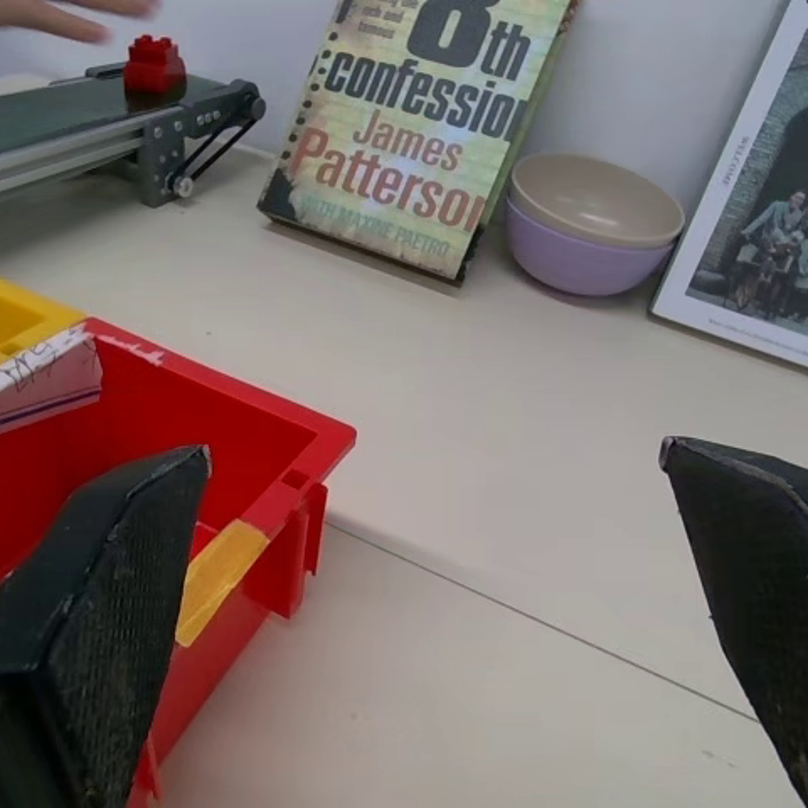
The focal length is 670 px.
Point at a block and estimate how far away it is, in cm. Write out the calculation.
Pixel: (152, 63)
Edges: (153, 94), (156, 39)
Apparent span = √((156 − 153)² + (94 − 39)²) = 55 px
True span ≈ 4.4 cm
Depth = focal length × true span ÷ apparent span = 670 × 4.4 ÷ 55 = 53.6 cm
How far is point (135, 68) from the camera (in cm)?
52.8
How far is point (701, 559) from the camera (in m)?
0.09
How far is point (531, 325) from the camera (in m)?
0.48
